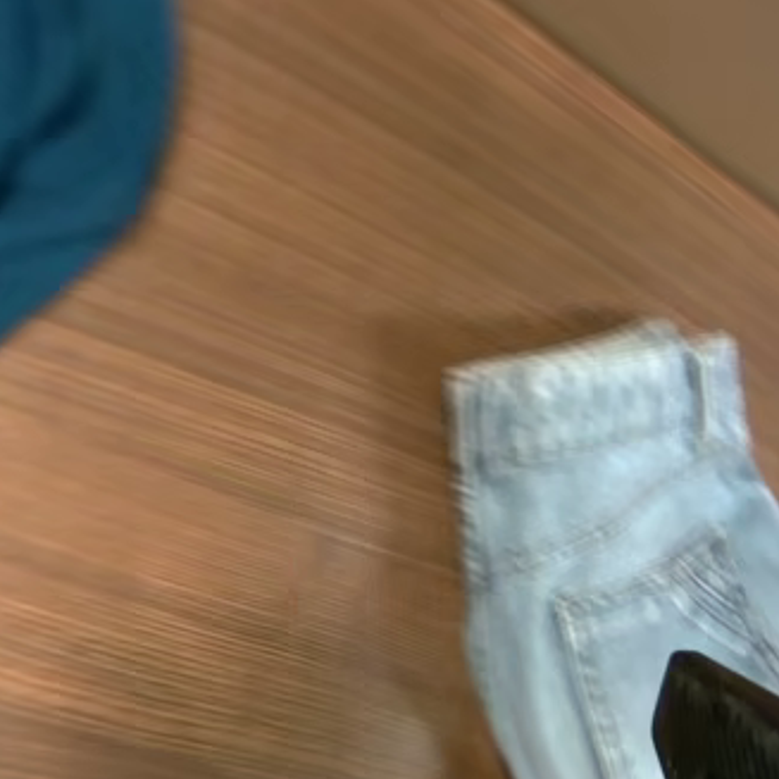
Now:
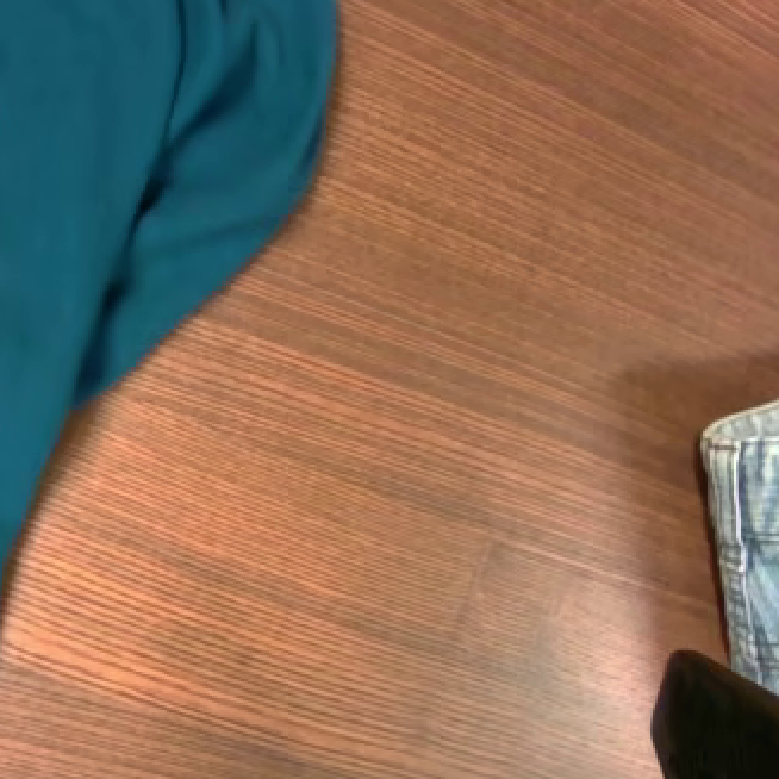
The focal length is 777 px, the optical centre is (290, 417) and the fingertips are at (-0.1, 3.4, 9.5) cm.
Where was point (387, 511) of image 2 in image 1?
[223, 507]
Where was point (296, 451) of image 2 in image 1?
[134, 450]
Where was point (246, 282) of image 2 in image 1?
[85, 286]
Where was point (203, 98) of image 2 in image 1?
[50, 108]
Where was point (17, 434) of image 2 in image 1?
out of view
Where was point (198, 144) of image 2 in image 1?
[44, 152]
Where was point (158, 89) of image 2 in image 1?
[2, 96]
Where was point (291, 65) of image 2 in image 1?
[134, 85]
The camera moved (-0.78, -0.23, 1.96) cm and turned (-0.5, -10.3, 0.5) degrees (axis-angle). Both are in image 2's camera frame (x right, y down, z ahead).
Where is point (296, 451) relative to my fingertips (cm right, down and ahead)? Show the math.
Same point in image 1: (134, 450)
Lens distortion: small
With the camera's turn undone = (134, 450) rotated by (0.5, 10.3, -0.5) degrees = (276, 443)
Disparity in x = 276 - 296 = -20 px
Pixels from centre = 276 - 290 = -14 px
Depth = (focal length × move right - pixels from centre × move ahead) / disparity = (777 × (-0.78) - (-14) × 1.96) / (-20) = (-606.06 - (-27.44)) / (-20) = -578.62 / (-20) = 28.9 cm
Right of the camera = (x - centre x) × depth / focal length = (296 - 290) × 28.9 / 777 = 0.2 cm
Down from the camera = (y - centre y) × depth / focal length = (451 - 417) × 28.9 / 777 = 1.3 cm
From the fingertips = (right, down, depth) - fingertips = (0.2, 1.3, 28.9) - (-0.1, 3.4, 9.5) = (0.3, -2.1, 19.4) cm
Is that point where the fingertips would close? no
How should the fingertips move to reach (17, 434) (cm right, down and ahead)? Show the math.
Same point in image 1: out of view, so can't triangulate
Depth by eye ≈ 24.1 cm
Right of the camera = (x - centre x) × depth / focal length = (17 - 290) × 24.1 / 777 = -8.5 cm
Down from the camera = (y - centre y) × depth / focal length = (434 - 417) × 24.1 / 777 = 0.5 cm
From the fingertips = (right, down, depth) - fingertips = (-8.5, 0.5, 24.1) - (-0.1, 3.4, 9.5) = (-8.4, -2.9, 14.6) cm
Is that point where the fingertips would close? no
